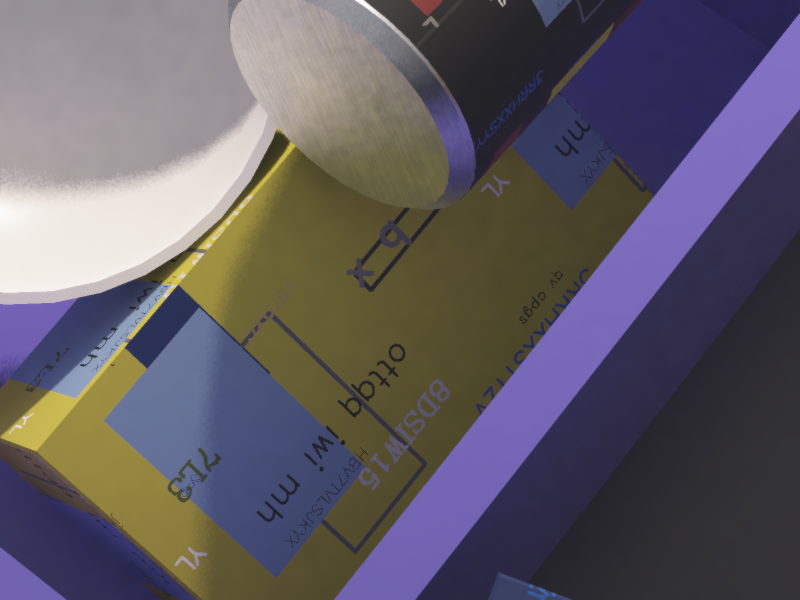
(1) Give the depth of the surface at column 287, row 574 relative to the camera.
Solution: 62.1 cm
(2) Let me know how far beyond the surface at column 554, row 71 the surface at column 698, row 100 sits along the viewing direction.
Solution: 15.8 cm
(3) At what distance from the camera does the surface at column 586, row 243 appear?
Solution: 65.4 cm
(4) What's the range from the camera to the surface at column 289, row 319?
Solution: 61.7 cm
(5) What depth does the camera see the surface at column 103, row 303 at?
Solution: 63.6 cm
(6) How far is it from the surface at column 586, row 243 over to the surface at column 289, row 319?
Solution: 9.0 cm
